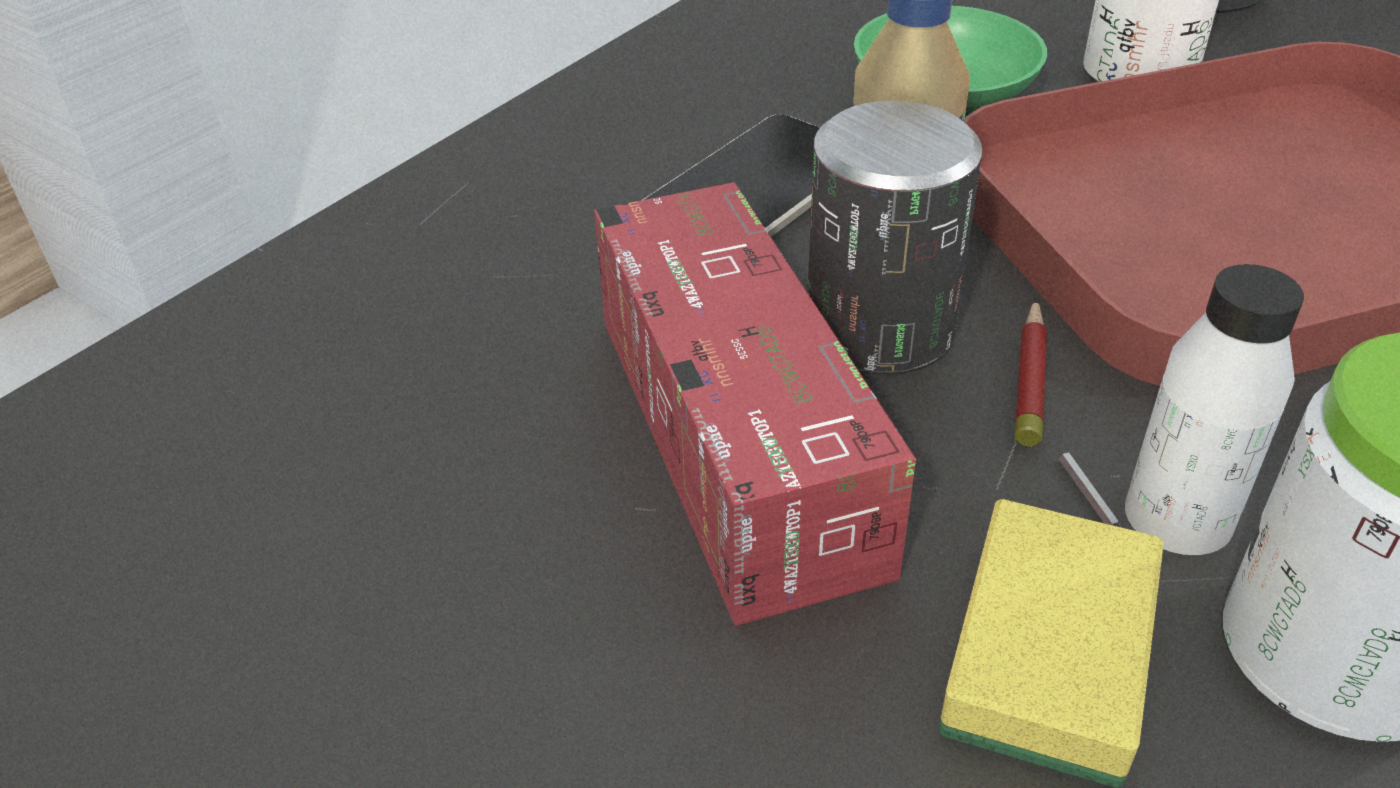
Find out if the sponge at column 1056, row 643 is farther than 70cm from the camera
no

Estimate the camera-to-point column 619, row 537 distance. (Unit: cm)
51cm

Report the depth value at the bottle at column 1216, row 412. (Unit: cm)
45cm

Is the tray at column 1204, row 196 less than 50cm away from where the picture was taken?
no

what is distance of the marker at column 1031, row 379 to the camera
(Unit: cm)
56cm

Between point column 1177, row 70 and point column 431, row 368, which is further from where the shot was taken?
point column 1177, row 70

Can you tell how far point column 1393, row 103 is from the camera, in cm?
76cm

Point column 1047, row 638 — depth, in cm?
43cm

